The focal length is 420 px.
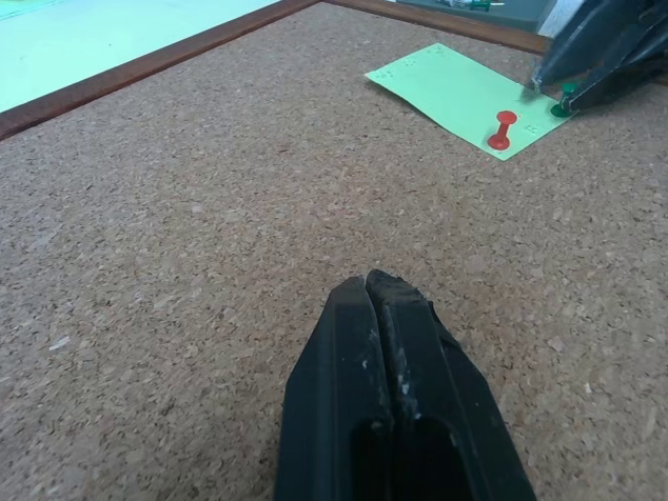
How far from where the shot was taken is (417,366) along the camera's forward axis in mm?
61

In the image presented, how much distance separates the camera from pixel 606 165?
144 mm

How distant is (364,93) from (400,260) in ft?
0.318

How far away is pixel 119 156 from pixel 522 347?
0.150 meters

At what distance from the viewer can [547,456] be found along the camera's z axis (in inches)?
3.24

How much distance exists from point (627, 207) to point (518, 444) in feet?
0.294

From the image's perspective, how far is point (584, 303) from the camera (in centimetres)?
10.6

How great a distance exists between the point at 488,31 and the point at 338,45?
3.17 inches

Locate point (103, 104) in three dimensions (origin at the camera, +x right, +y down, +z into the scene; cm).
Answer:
(-10.2, -6.5, 18.1)

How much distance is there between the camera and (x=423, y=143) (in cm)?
15.5

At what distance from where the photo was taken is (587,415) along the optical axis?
87mm

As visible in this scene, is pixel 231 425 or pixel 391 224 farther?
pixel 391 224

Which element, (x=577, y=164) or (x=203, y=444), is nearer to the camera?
(x=203, y=444)

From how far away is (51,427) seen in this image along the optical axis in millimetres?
88

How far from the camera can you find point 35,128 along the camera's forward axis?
0.555ft

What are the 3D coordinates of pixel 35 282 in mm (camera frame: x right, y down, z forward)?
(-84, 9, 115)

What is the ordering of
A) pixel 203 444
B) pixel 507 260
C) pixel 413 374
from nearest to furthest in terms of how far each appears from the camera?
pixel 413 374
pixel 203 444
pixel 507 260

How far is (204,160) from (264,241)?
0.161 feet

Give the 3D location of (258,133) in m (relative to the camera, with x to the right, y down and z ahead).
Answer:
(-0.030, -0.046, 0.162)

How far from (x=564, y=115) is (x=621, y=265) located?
3.03 inches

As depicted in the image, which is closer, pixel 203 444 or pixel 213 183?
pixel 203 444

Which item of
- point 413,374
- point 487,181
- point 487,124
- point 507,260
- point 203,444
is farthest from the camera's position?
point 487,124

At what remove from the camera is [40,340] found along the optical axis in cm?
10.2
